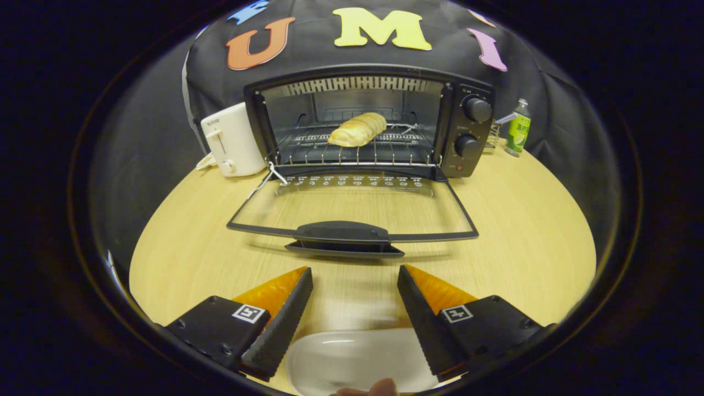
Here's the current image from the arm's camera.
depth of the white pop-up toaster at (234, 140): 22.7 cm
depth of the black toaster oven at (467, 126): 17.8 cm
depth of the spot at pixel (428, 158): 23.2 cm
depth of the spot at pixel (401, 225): 19.9 cm
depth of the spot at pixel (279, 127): 23.5 cm
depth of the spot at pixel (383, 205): 22.5 cm
